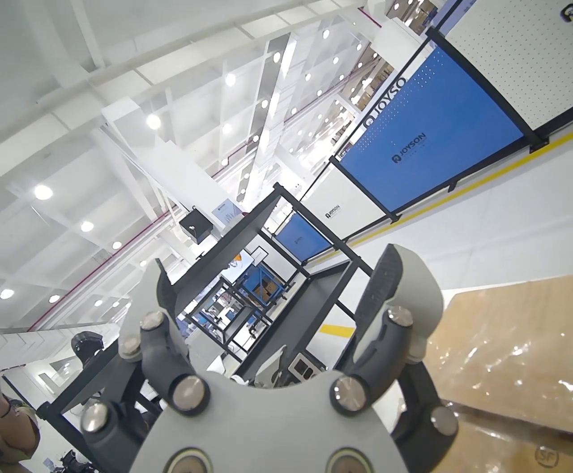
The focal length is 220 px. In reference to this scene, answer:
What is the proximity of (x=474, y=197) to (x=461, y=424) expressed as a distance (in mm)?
2015

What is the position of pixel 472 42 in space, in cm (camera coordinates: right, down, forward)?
(132.7, -135.0, 124.1)

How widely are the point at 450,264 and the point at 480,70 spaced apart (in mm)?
1378

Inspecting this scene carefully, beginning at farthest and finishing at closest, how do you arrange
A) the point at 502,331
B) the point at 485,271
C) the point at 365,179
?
the point at 365,179 > the point at 485,271 > the point at 502,331

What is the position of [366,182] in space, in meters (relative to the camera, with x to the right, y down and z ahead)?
(1.076, -0.685, 2.502)

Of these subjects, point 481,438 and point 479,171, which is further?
point 479,171

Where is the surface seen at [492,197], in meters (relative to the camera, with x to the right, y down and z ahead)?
(1.586, -0.330, 1.463)

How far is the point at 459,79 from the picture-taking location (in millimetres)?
1419

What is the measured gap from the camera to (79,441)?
1.424 feet

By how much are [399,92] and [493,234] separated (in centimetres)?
132.5

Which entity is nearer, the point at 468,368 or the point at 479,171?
the point at 468,368

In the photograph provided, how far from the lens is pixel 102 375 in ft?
1.538

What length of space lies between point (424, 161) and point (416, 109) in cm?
48.4

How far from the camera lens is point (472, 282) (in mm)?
1138

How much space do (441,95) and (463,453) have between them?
86.55 inches

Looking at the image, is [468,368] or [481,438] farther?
[468,368]

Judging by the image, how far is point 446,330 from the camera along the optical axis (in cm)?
38.1

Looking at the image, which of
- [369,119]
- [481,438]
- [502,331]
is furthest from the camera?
[369,119]

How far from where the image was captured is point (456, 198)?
6.048ft

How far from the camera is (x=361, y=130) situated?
6.948ft

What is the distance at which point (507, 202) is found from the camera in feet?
4.298

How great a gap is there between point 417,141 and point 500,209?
0.916m

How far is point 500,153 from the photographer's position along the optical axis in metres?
1.566
